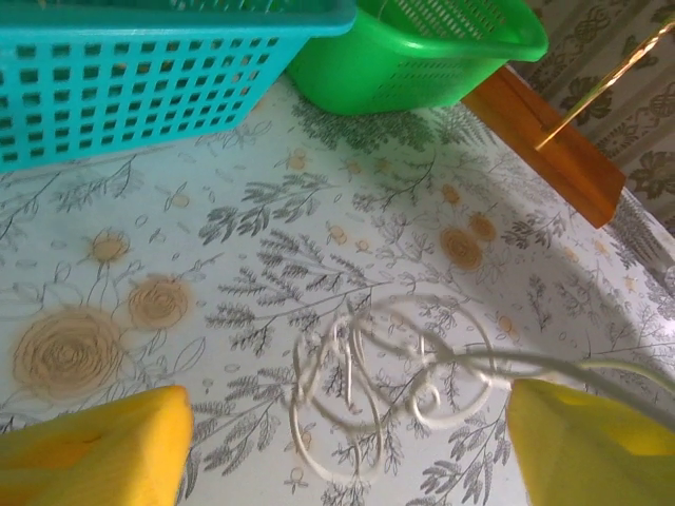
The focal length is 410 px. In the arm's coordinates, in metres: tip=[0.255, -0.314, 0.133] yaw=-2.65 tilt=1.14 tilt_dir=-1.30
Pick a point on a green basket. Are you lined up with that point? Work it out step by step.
Green basket: pixel (411, 53)
Spot straight below the gripper: (237, 476)
Gap right in the picture: about 0.053 m
Gap up in the picture: about 0.224 m
Picture right, in the arm's axes = (cos(yaw), sin(yaw)) = (cos(-2.65), sin(-2.65)) = (-0.882, -0.472)
Picture up, in the arm's axes = (-sin(yaw), cos(yaw)) = (0.472, -0.882)
Move = gap right * picture right + gap up * picture up = 0.053 * (-0.882, -0.472) + 0.224 * (0.472, -0.882) = (0.059, -0.223) m
New position = tip + move = (0.255, -0.314) + (0.059, -0.223) = (0.314, -0.537) m
Length of the move = sqrt(0.059^2 + (-0.223)^2) = 0.231 m
Lined up (within 0.02 m)? 0.231 >= 0.02, so no
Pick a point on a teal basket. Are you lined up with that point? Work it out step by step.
Teal basket: pixel (103, 76)
Spot straight below the gripper: (237, 476)
Gap right in the picture: about -0.093 m
Gap up in the picture: about 0.130 m
Picture right, in the arm's axes = (cos(yaw), sin(yaw)) = (cos(-2.65), sin(-2.65)) = (-0.882, -0.472)
Picture up, in the arm's axes = (-sin(yaw), cos(yaw)) = (0.472, -0.882)
Move = gap right * picture right + gap up * picture up = -0.093 * (-0.882, -0.472) + 0.130 * (0.472, -0.882) = (0.143, -0.071) m
New position = tip + move = (0.255, -0.314) + (0.143, -0.071) = (0.398, -0.385) m
Length of the move = sqrt(0.143^2 + (-0.071)^2) = 0.160 m
Lined up (within 0.02 m)? 0.160 >= 0.02, so no
